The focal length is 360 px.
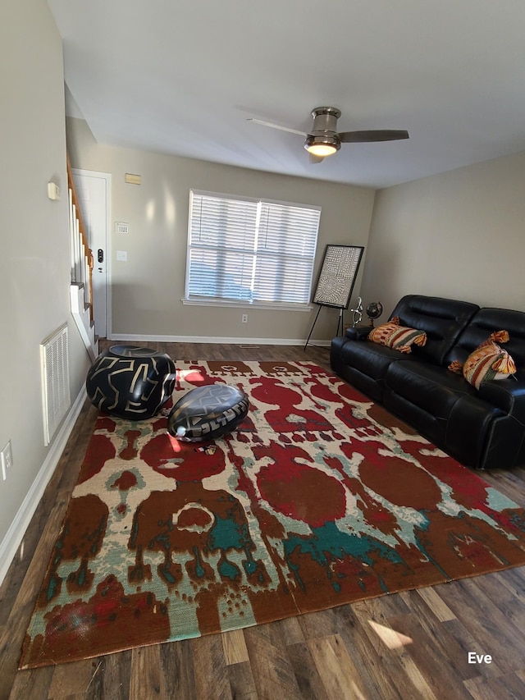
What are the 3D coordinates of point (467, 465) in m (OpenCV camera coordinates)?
(1.48, 0.84, 2.60)

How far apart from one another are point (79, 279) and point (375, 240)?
4.17 meters

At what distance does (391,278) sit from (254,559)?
443 cm

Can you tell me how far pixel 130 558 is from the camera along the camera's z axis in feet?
5.10

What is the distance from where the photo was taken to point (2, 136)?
4.65 ft

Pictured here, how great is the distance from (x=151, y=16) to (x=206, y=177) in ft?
9.41

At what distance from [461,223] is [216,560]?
414 centimetres

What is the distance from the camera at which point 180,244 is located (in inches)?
191

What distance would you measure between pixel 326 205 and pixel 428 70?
10.6 feet

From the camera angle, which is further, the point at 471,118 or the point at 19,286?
the point at 471,118

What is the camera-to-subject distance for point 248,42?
204 centimetres

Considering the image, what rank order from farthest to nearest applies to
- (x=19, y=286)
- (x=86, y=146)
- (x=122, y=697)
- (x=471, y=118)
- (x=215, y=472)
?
(x=86, y=146)
(x=471, y=118)
(x=215, y=472)
(x=19, y=286)
(x=122, y=697)

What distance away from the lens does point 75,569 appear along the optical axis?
4.84 ft

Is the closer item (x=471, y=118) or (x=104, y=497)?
(x=104, y=497)

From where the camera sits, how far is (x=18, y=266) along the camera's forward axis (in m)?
1.62

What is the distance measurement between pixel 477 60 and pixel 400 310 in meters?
2.60

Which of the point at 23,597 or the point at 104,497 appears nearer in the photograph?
the point at 23,597

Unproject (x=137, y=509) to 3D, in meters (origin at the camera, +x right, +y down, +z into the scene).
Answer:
(-0.64, 0.82, 1.85)

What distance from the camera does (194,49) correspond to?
7.11ft

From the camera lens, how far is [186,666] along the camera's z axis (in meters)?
1.19

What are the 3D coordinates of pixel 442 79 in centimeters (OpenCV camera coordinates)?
(112, -168, 222)

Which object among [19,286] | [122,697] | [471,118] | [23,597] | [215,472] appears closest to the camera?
[122,697]

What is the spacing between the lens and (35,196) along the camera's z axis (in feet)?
6.02
